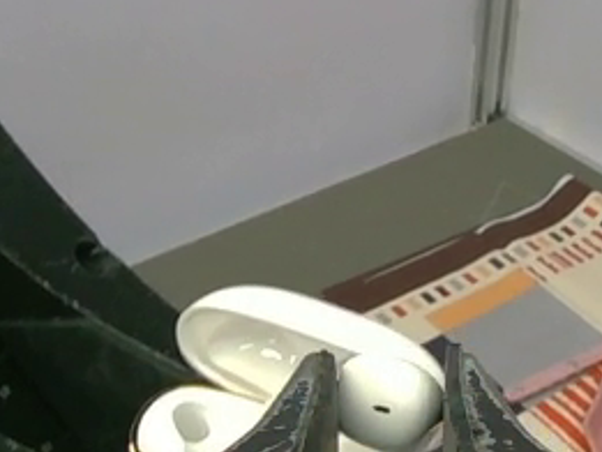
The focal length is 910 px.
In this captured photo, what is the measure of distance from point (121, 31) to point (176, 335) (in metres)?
0.555

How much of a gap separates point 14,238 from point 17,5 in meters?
0.517

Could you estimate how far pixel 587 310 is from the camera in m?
0.671

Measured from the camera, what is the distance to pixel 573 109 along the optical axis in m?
0.880

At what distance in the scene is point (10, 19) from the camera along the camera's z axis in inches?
25.85

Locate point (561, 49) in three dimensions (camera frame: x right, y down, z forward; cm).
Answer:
(25.6, -17.3, 86.7)

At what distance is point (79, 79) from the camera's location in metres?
0.706

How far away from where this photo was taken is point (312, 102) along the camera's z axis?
837mm

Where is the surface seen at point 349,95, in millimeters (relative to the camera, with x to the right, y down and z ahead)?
(48, -122, 857)

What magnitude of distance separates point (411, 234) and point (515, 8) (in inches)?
11.44

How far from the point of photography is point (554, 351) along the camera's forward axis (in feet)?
2.084

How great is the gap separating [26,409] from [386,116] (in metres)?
0.726

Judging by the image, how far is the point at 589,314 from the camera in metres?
0.665

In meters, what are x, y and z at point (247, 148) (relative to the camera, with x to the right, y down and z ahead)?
(-0.045, -0.068, 0.821)

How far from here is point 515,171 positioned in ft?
2.755

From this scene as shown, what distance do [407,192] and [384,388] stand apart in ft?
2.245

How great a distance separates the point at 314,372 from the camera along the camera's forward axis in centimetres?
13.2
